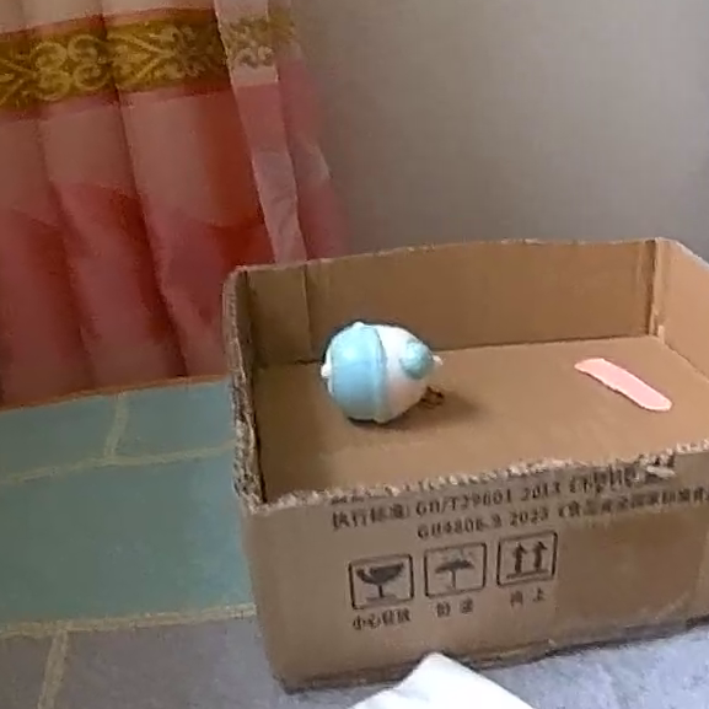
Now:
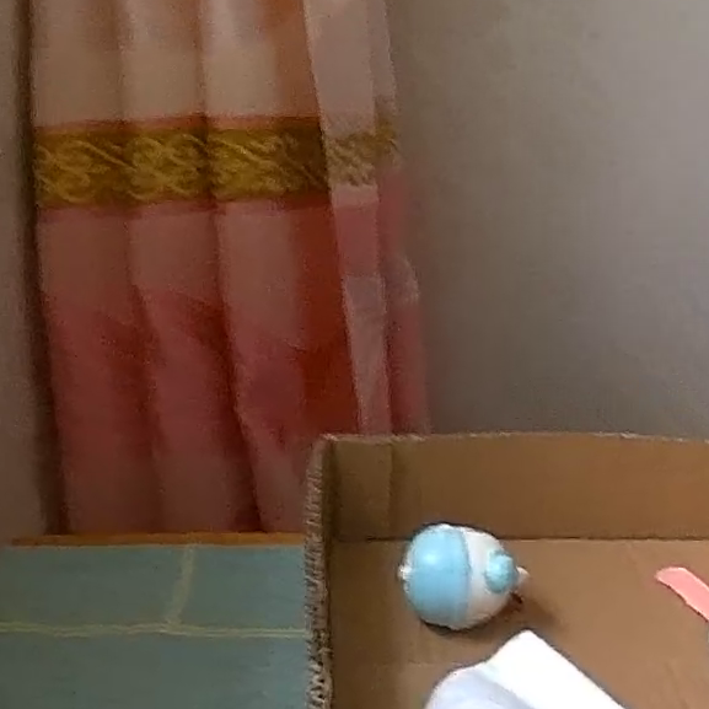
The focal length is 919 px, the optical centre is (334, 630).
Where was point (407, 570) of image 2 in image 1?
[327, 368]
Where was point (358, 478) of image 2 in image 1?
[274, 303]
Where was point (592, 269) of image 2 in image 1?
[500, 142]
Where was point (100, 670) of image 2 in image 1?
[45, 504]
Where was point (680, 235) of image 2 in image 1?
[584, 102]
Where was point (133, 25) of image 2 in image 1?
out of view
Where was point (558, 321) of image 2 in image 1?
[472, 195]
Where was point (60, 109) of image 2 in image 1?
out of view
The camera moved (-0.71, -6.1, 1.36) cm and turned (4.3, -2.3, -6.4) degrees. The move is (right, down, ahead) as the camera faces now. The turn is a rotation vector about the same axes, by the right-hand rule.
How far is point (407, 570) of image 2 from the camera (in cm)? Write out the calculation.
In image 1: (327, 368)
Lens distortion: too large to triangulate
Depth ≈ 40.3 cm
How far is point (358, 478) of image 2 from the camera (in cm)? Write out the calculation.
In image 1: (274, 303)
Lens distortion: too large to triangulate
Depth ≈ 46.6 cm
